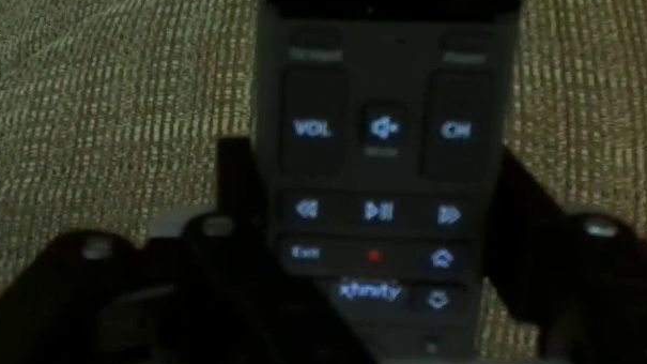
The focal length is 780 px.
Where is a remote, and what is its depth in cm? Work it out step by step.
Pixel: (389, 87)
Edges: (252, 143), (500, 156)
Size in the image = √((500 − 252)² + (156 − 143)²) = 248 px
Physical size ≈ 4.5 cm
Depth = focal length × physical size ÷ size in the image = 780 × 4.5 ÷ 248 = 14.2 cm
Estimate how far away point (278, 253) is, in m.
0.15
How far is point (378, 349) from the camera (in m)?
0.15
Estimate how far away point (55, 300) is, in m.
0.10
